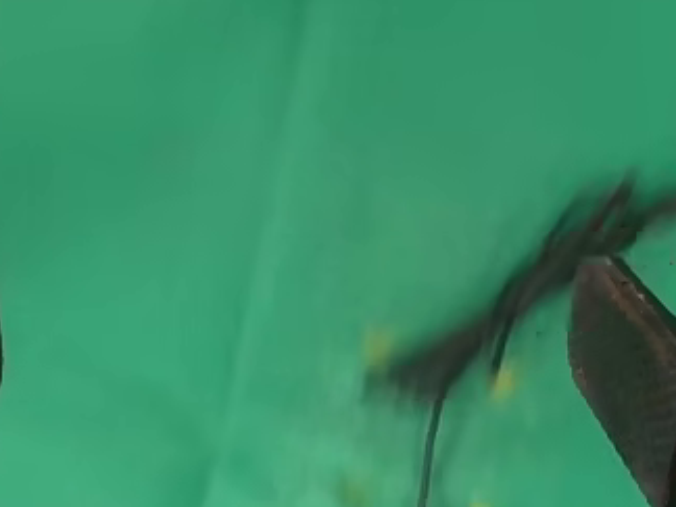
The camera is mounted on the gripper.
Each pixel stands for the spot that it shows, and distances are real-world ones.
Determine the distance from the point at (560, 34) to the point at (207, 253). 18.6cm
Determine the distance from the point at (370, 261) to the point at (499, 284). 5.8cm
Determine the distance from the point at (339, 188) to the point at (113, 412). 13.2cm
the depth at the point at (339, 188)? 38.9cm
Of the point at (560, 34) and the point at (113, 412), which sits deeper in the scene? The point at (560, 34)
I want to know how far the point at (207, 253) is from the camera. 37.4cm
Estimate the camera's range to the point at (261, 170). 38.2cm
